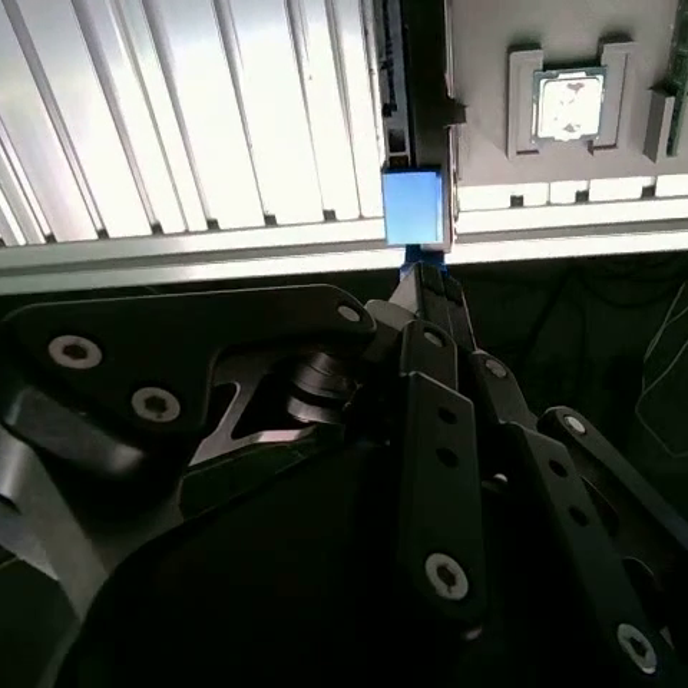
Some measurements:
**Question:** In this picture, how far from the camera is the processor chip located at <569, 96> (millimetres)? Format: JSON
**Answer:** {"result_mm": 300}

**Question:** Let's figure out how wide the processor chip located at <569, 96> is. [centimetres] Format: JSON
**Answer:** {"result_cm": 3.5}

